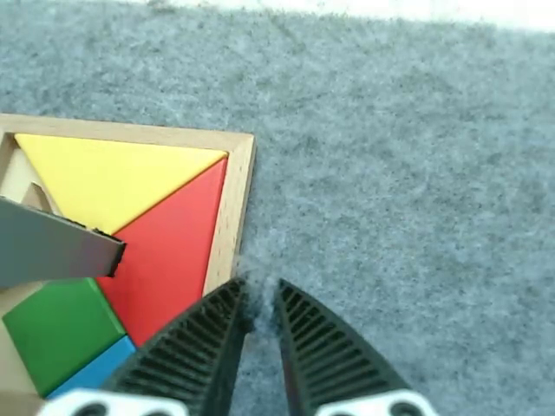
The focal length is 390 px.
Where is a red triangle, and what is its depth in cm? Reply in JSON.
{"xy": [159, 281], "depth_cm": 14.9}
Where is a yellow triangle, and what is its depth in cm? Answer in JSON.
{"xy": [102, 182], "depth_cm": 16.3}
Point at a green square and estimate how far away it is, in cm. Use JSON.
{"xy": [66, 322], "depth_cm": 14.4}
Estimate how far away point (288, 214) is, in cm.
16.4
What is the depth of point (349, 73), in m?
0.186
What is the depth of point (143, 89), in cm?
18.9
